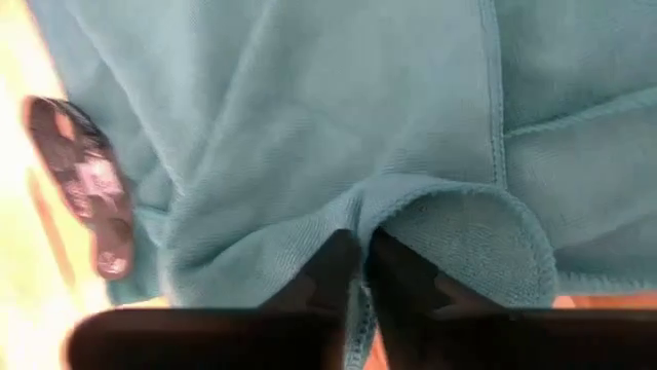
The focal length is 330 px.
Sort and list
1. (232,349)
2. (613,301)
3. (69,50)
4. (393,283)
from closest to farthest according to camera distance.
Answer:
(232,349) < (393,283) < (613,301) < (69,50)

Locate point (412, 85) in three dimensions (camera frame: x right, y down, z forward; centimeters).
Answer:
(2.7, -3.4, 11.1)

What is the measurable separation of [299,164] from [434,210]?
52 millimetres

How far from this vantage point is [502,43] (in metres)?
0.103

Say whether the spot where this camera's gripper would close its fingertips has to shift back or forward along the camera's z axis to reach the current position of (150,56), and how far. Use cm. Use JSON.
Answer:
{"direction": "forward", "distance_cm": 3.5}

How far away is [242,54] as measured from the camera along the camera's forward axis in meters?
0.130

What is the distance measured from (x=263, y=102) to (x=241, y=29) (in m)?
0.034

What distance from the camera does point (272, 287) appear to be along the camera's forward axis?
0.119 m

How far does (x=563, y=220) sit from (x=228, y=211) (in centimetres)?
11.5

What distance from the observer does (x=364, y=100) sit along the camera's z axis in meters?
0.117

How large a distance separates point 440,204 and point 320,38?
0.237ft

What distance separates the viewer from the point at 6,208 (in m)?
0.215

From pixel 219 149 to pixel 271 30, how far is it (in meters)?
0.049

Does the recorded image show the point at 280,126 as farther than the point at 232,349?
Yes

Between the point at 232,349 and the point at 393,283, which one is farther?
the point at 393,283

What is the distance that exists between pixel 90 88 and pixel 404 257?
6.79 inches

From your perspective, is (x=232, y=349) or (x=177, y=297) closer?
(x=232, y=349)

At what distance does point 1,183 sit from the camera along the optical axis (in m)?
0.217

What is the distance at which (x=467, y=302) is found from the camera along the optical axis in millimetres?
61

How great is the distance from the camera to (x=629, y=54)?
96 mm

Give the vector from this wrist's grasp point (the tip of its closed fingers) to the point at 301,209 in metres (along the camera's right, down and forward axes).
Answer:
(-0.021, -0.011, 0.016)

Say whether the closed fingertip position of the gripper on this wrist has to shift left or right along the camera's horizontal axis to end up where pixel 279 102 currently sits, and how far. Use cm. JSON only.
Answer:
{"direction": "left", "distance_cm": 3.0}

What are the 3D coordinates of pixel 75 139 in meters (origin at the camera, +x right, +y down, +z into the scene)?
(-0.123, -0.024, 0.158)

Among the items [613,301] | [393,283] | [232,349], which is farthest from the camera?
[613,301]

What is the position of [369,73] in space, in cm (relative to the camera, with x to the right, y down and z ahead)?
(1.3, -4.0, 11.6)

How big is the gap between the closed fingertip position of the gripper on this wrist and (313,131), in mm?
45

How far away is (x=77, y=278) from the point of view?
195 mm
